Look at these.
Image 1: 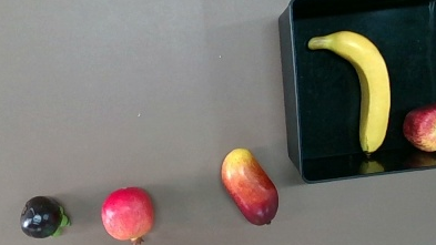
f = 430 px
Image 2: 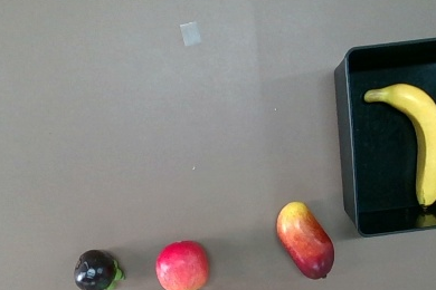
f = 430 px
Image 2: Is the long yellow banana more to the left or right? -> right
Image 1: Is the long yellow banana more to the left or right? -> right
